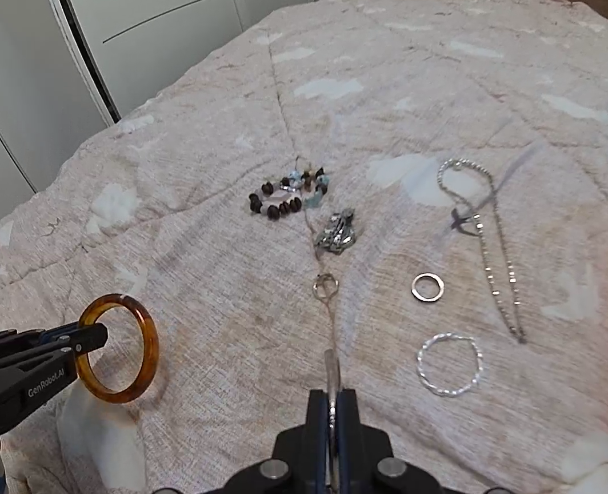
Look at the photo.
The depth gap between the spot at (x=222, y=471) and the farther spot at (x=136, y=350) is 7.3 cm.
The depth gap between the spot at (x=426, y=211) and the farther spot at (x=144, y=162) is 16.4 cm.
The depth gap between the spot at (x=460, y=450) and the farther spot at (x=260, y=182) is 18.7 cm.
Relative to the camera, the spot at (x=394, y=244) sits at a depth of 24.5 cm.
Straight-line distance, the spot at (x=260, y=182) to the spot at (x=460, y=450): 27.5 cm.
